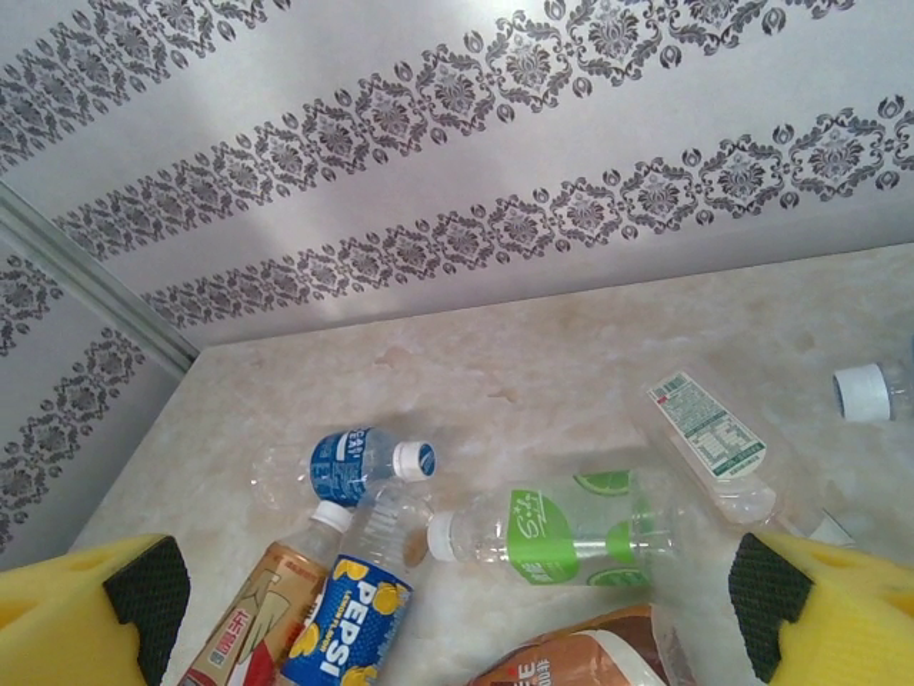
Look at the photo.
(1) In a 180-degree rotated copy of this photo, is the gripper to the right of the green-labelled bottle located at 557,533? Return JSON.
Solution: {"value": "yes"}
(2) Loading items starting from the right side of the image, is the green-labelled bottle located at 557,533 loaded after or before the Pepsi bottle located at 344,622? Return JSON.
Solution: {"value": "before"}
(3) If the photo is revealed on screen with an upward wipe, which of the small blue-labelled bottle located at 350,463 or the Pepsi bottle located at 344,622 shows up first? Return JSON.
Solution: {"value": "the Pepsi bottle"}
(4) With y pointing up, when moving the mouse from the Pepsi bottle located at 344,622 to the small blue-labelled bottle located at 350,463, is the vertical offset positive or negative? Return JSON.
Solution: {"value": "positive"}
